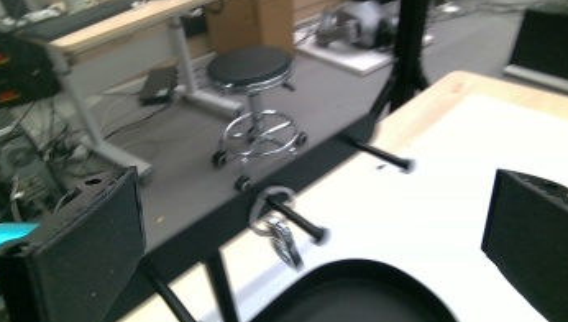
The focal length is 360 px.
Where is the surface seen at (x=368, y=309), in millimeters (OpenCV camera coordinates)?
(76, 134, 321)

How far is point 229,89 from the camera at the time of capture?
3.855ft

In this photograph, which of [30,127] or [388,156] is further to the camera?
[30,127]

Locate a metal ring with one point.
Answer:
(283, 235)

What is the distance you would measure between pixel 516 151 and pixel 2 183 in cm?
154.7

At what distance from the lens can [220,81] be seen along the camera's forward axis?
3.872ft

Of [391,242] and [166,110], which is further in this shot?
[166,110]

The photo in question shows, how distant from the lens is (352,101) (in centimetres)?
193.7

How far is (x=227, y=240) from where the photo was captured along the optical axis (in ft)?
0.592

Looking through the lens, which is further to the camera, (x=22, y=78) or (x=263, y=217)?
(x=22, y=78)

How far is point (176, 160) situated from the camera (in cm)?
166.7

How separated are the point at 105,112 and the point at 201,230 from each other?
220.6 centimetres

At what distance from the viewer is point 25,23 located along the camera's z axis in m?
1.179

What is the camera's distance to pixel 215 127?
186.2 centimetres

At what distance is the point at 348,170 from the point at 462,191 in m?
0.145

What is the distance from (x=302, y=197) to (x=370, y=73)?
74.34 inches

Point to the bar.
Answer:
(307, 170)

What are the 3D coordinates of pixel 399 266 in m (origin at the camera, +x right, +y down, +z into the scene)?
(0.115, 0.106, 0.356)

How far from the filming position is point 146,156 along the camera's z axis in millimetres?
1702
